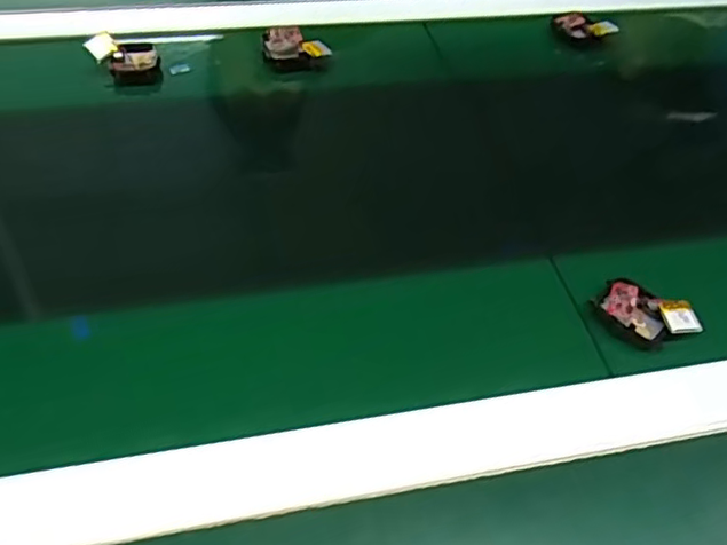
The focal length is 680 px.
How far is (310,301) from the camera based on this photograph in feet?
1.443

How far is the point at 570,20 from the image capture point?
0.642 metres

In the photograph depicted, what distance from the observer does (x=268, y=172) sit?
118.8 cm

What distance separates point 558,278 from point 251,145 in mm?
810

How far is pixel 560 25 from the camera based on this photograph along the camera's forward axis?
640 mm

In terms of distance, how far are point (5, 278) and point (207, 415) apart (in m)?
0.473

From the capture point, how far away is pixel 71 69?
592mm

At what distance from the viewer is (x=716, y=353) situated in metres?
0.398

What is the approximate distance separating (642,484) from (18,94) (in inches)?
22.64

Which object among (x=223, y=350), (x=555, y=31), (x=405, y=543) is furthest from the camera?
(x=555, y=31)

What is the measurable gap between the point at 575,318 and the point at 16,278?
64.5cm

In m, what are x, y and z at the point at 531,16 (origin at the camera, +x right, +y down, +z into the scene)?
(0.159, -0.242, 0.646)

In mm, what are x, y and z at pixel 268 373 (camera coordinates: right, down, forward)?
(-59, 63, 425)

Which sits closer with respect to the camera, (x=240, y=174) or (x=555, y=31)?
(x=555, y=31)

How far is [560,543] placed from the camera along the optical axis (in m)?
0.319

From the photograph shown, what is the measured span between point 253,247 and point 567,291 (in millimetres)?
859

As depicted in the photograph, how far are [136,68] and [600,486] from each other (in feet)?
1.497

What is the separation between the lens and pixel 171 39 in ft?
1.868

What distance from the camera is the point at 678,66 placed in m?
1.241

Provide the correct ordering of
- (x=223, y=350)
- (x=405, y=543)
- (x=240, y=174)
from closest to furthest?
1. (x=405, y=543)
2. (x=223, y=350)
3. (x=240, y=174)

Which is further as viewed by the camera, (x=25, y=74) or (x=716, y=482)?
(x=25, y=74)

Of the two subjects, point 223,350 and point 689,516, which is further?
point 223,350

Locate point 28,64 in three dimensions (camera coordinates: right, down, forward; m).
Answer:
(-0.288, -0.178, 0.586)
